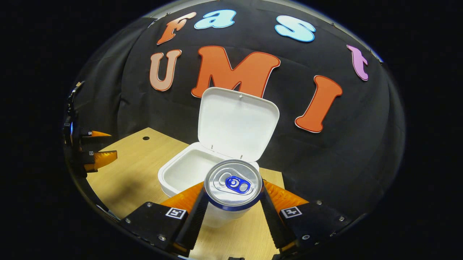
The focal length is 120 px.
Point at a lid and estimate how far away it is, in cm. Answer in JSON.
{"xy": [238, 116], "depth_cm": 25.1}
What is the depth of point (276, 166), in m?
0.570
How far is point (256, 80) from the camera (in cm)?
36.3
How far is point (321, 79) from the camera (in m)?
0.274
